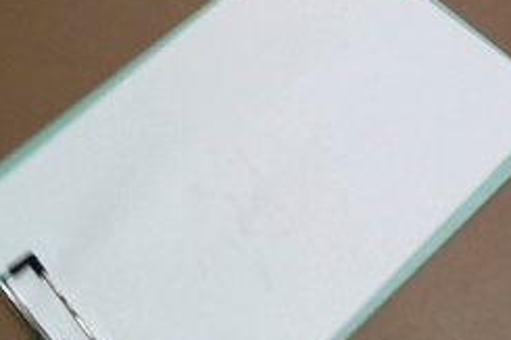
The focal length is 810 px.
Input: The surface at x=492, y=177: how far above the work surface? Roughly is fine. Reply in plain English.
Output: It's 0 millimetres up.
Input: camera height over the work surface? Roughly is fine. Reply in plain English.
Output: The camera is at 431 millimetres.
